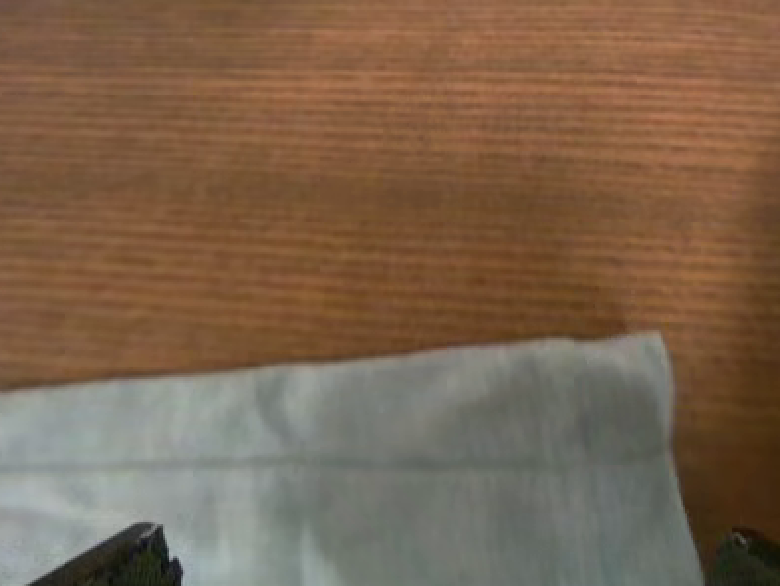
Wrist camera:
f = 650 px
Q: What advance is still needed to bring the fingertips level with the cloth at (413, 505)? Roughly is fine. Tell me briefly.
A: Roughly 2 cm ahead of the tips.
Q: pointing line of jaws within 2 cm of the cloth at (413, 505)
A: yes
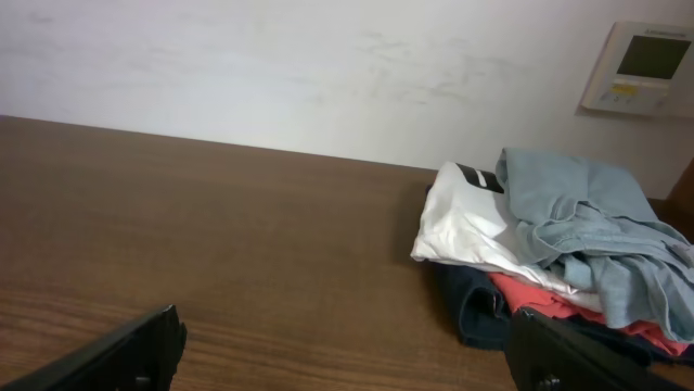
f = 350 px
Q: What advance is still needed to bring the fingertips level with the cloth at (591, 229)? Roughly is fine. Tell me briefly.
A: Roughly 18 cm ahead of the tips.
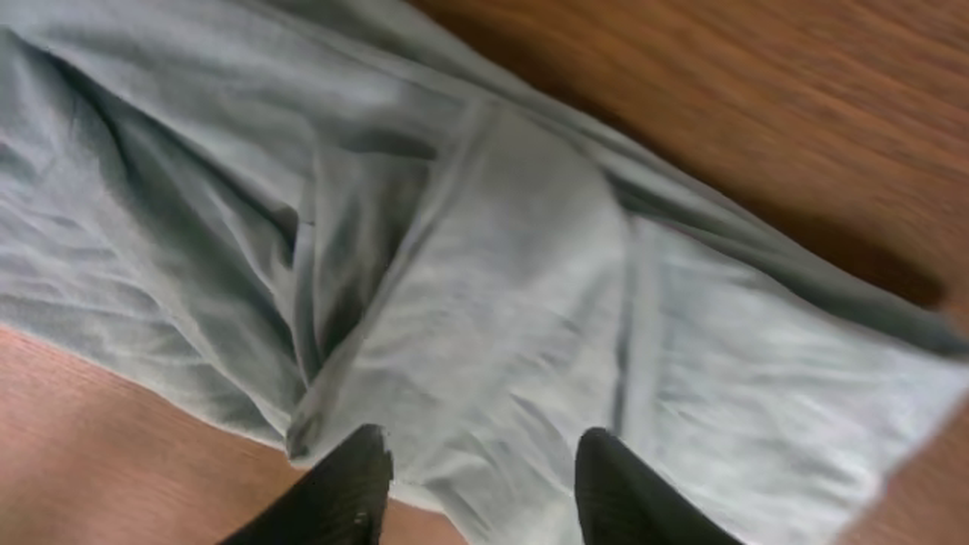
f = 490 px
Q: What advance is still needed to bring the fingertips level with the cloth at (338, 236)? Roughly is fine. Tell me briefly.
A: Roughly 7 cm ahead of the tips.
